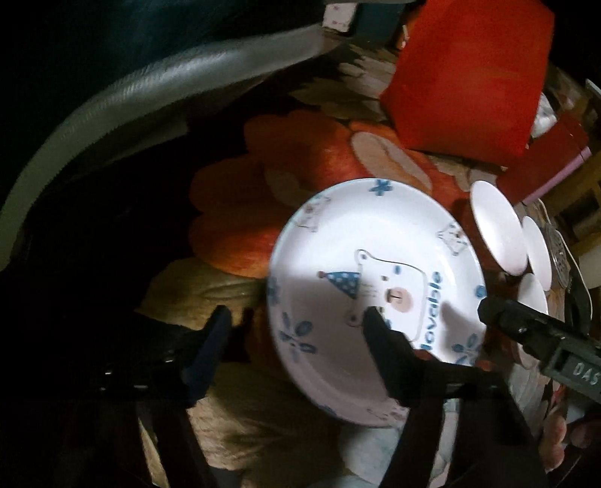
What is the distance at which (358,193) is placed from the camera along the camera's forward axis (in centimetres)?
17.2

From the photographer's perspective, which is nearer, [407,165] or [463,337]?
[463,337]

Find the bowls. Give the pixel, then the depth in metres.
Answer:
(496,225), 0.205 metres

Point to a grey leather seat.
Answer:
[113, 101]

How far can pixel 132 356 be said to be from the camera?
0.412 feet

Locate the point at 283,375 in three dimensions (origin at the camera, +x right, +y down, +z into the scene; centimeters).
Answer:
(-1.1, 8.8, 14.5)

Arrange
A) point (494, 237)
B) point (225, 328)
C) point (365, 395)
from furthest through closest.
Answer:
point (494, 237) → point (365, 395) → point (225, 328)

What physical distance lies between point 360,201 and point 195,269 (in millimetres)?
138

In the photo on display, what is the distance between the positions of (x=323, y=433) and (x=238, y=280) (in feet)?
0.438

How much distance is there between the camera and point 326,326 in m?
0.154

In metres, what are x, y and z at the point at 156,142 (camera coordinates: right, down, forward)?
(-0.144, -0.109, 0.185)

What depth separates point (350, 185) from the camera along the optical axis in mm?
166

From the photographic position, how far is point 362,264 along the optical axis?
17.6 cm

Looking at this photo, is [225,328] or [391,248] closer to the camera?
[225,328]

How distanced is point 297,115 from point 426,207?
17.8 cm

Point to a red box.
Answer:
(470, 71)

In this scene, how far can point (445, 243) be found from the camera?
0.595ft

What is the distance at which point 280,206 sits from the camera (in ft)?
0.629

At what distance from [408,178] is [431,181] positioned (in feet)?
0.131

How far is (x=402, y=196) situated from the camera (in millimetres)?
181
